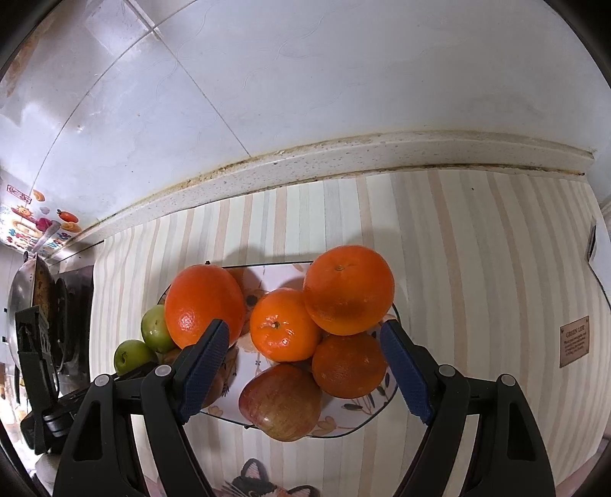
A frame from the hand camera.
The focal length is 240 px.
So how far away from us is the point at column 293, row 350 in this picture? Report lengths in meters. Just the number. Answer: 0.169
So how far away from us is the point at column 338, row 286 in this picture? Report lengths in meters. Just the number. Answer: 0.144
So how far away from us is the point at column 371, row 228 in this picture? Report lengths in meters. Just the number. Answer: 0.233
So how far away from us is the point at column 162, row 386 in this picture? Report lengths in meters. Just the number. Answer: 0.061
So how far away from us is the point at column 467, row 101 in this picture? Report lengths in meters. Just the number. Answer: 0.146
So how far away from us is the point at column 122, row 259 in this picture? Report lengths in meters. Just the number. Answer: 0.347
